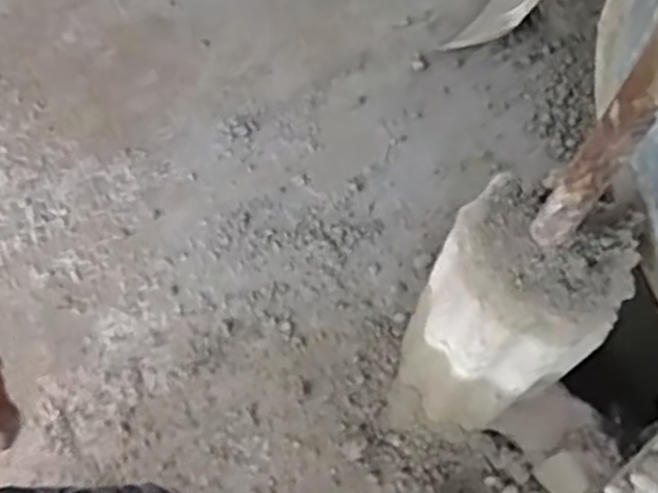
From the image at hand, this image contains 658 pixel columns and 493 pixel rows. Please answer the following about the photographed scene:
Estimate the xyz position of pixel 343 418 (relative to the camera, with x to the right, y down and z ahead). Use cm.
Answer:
(2.4, 29.8, 141.5)

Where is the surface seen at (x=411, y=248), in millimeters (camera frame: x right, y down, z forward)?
(158, 3, 1568)

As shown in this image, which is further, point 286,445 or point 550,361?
point 286,445

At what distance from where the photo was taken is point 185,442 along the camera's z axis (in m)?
1.399

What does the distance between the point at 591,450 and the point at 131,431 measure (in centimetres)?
75.0

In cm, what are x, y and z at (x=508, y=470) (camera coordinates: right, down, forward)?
(29.8, 37.2, 137.0)

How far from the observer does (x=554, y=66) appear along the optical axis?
1.774 meters

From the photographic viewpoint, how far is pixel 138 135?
1.636 meters

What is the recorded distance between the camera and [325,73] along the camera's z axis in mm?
1716

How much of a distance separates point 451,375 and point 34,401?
0.728 metres

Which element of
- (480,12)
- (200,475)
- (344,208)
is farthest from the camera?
(480,12)

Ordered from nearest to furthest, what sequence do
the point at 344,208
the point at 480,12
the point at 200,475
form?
the point at 200,475 < the point at 344,208 < the point at 480,12

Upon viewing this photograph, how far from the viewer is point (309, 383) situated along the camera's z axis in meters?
1.441

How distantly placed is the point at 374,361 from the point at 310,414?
0.148 meters

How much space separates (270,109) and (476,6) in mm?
554

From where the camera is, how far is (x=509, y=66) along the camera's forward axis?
1766 millimetres

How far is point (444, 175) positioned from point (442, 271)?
58.2 centimetres

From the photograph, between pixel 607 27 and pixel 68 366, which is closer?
pixel 607 27

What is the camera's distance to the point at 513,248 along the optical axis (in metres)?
0.956

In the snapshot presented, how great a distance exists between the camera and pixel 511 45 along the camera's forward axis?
179.1 centimetres

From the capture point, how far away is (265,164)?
1.620 metres

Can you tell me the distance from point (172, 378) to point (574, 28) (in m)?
1.137
